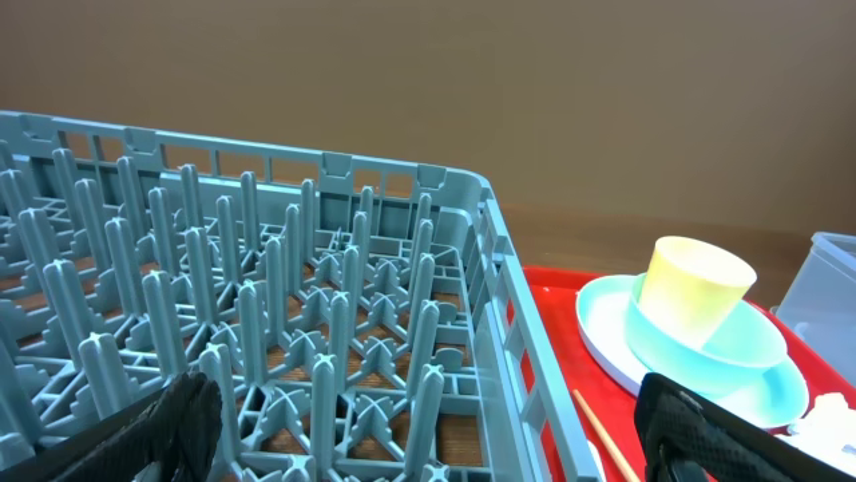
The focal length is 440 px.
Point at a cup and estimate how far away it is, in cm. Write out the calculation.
Pixel: (693, 289)
Edge pixels: (659, 326), (716, 246)
Span in the image = √((716 − 659)² + (326 − 246)²) = 98 px
Real span ≈ 8.1 cm
Distance from the camera = focal length × real span / span in the image = 440 × 8.1 / 98 = 36.4 cm
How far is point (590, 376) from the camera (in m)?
0.356
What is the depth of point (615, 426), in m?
0.311
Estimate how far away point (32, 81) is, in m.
0.528
